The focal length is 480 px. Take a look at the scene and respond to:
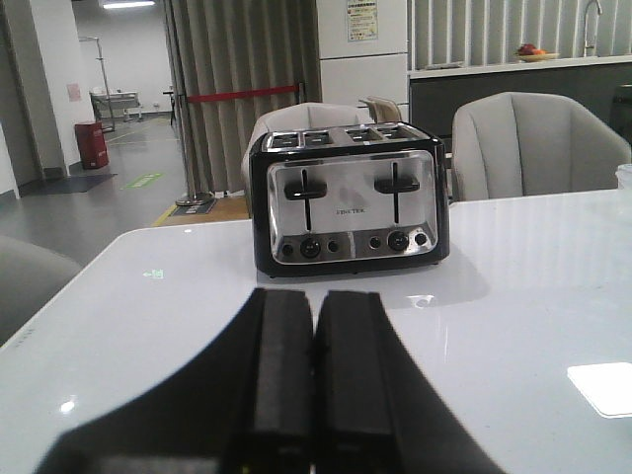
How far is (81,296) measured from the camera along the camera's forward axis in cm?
65.0

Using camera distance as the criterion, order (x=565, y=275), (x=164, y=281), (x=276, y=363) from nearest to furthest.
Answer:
(x=276, y=363) → (x=565, y=275) → (x=164, y=281)

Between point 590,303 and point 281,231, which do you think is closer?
point 590,303

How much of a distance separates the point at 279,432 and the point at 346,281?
0.56 meters

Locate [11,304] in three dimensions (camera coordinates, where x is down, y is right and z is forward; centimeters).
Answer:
(12.2, -41.8, 66.8)

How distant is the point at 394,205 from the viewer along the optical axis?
0.62 metres

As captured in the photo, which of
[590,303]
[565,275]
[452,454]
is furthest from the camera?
[565,275]

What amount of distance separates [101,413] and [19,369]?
13.7 centimetres

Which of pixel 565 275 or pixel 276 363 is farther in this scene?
pixel 565 275

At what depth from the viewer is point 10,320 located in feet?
2.17

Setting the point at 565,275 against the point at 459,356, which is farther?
the point at 565,275

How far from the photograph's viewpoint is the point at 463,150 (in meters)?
1.34

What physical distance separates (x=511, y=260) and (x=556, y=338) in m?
0.20

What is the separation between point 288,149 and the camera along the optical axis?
62.1 centimetres

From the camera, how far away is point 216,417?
0.07 m

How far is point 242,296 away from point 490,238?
0.39m

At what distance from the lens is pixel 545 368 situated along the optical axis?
0.43 m

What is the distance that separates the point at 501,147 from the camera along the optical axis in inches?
55.75

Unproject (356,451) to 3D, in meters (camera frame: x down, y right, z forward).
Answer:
(0.032, 0.005, 0.066)

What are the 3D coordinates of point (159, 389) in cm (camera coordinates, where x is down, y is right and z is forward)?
(2.6, -2.3, 7.2)

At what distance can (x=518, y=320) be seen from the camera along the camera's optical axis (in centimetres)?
51.0

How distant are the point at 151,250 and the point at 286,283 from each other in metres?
0.29

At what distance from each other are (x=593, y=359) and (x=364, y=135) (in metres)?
0.40
